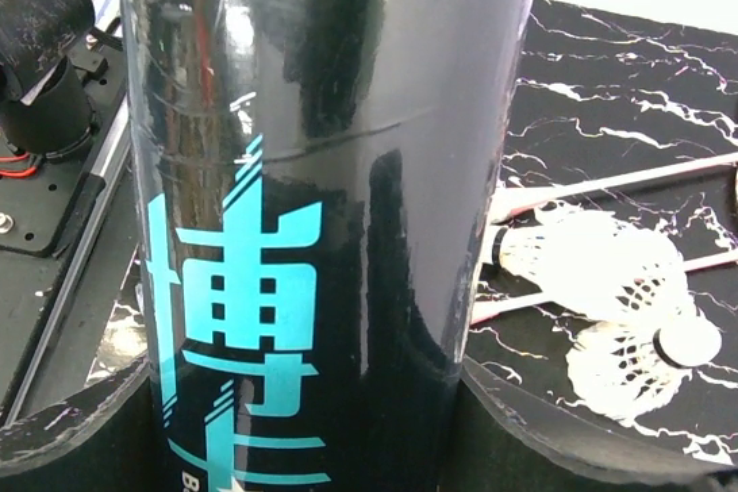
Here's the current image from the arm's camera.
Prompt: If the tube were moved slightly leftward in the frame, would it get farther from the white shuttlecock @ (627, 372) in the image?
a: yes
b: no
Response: a

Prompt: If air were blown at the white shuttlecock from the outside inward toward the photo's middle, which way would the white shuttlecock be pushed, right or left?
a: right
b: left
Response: b

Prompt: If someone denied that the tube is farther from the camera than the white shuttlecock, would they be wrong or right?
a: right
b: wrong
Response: a

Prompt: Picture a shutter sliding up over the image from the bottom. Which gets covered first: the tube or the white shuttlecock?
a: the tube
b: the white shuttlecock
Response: b

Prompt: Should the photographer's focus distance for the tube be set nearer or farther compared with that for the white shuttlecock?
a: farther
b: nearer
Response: b

